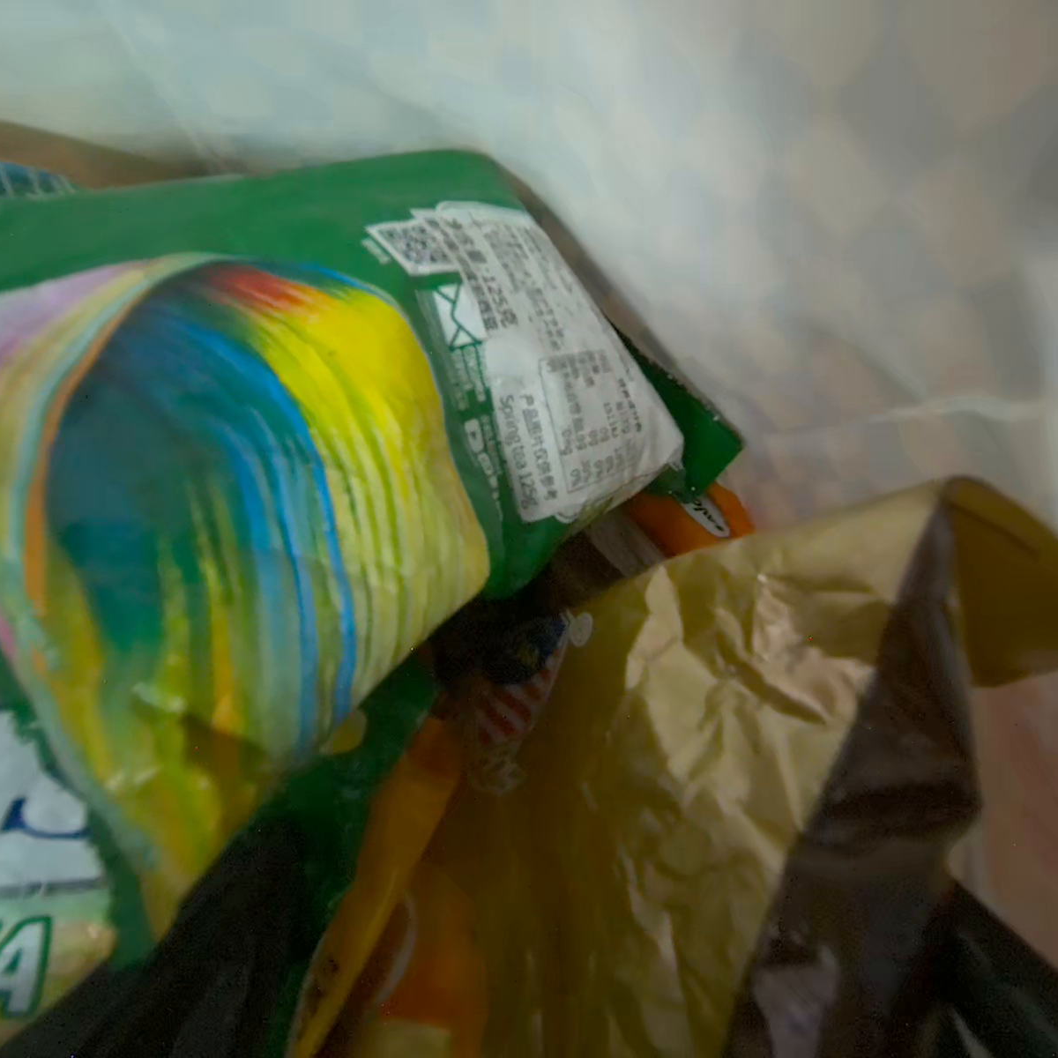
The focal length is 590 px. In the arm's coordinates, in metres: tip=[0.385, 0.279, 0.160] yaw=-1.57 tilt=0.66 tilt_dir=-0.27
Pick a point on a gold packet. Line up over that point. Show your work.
Gold packet: at (702, 733)
Spot straight below the gripper: (569, 846)
Gap right in the picture ≈ 0.011 m
Gap up in the picture ≈ 0.021 m
Picture right, in the arm's axes = (cos(yaw), sin(yaw)) = (cos(-1.57), sin(-1.57)) = (0.001, -1.000)
Picture up, in the arm's axes = (-sin(yaw), cos(yaw)) = (1.000, 0.001)
Move = gap right · picture right + gap up · picture up = 0.011 · (0.001, -1.000) + 0.021 · (1.000, 0.001) = (0.021, -0.011) m
New position = tip + move = (0.385, 0.279) + (0.021, -0.011) = (0.406, 0.268) m
Length of the move = √(0.021² + (-0.011)²) = 0.024 m
Lined up to begin with (within 0.02 m)? 0.024 ≥ 0.02, so no
